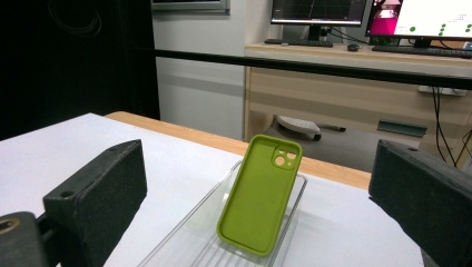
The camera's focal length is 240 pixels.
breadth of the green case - 7.2 cm
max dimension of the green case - 15.0 cm
